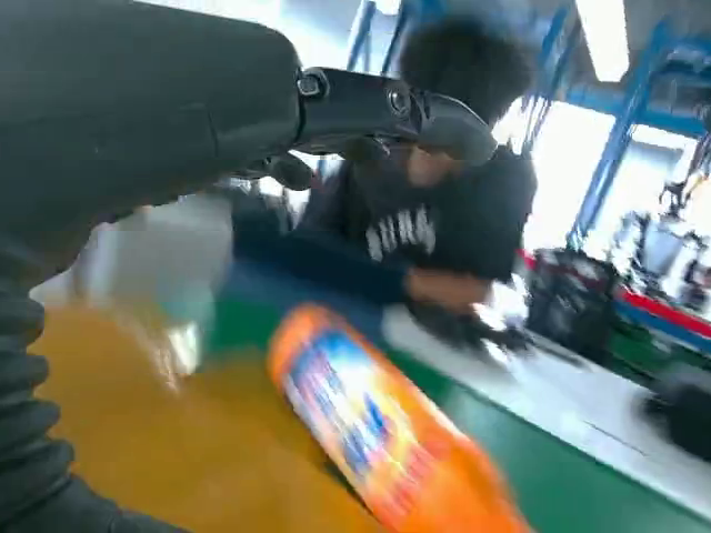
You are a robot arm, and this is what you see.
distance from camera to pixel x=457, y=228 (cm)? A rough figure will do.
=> 87 cm.
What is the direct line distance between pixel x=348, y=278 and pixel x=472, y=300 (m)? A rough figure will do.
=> 0.27 m.
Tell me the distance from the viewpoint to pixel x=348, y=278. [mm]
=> 697 mm.
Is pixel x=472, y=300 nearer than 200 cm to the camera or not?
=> Yes.
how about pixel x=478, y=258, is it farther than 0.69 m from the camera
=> Yes.
